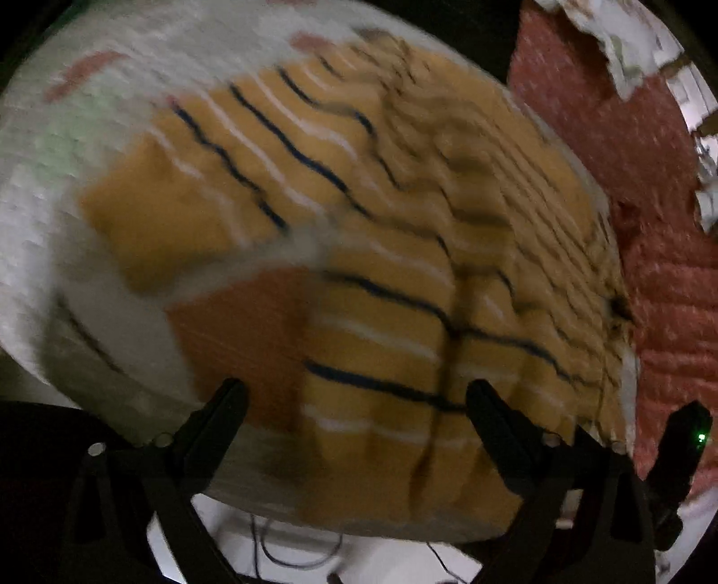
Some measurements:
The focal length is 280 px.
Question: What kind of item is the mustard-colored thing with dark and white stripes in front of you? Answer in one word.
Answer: Garment

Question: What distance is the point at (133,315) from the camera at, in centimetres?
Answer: 10.0

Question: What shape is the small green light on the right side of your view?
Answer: It looks like a small round dot.

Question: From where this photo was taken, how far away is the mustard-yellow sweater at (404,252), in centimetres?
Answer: 13.5

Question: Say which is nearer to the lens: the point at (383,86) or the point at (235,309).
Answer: point at (235,309)

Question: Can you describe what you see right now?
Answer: A mustard-yellow garment with dark and white stripes lies on a pale patterned surface beyond your black gripper fingers, with reddish fabric off to the right.

